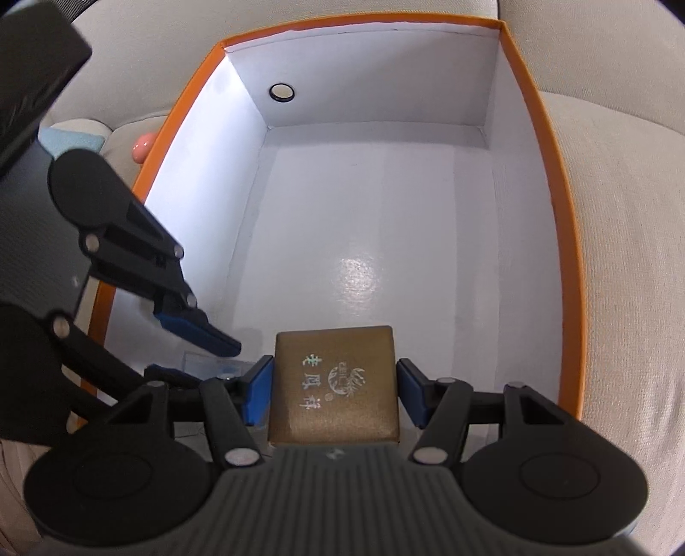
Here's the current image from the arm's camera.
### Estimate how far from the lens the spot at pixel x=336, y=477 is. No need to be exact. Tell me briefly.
Close to 2 inches.

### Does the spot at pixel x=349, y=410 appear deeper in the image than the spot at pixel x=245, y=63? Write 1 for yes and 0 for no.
0

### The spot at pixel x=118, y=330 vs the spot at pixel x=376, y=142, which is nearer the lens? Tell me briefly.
The spot at pixel x=118, y=330 sits closer.

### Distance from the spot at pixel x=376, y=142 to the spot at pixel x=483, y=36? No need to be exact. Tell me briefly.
Around 5 inches.

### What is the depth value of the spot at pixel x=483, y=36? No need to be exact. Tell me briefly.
Estimated at 6 inches.

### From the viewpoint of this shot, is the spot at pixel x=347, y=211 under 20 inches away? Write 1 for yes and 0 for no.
1

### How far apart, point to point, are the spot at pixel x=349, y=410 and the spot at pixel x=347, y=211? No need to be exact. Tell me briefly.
Straight line: 7 inches.

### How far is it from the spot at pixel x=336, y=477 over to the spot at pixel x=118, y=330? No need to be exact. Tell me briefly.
Close to 6 inches.

